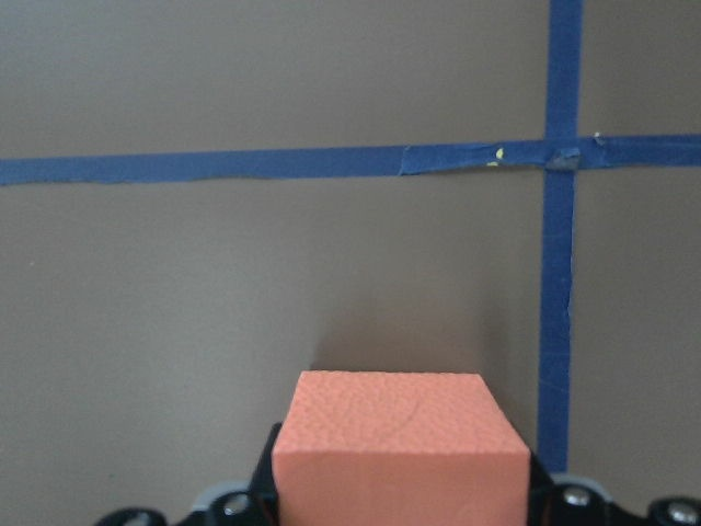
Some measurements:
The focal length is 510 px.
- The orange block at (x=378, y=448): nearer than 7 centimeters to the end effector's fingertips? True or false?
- true
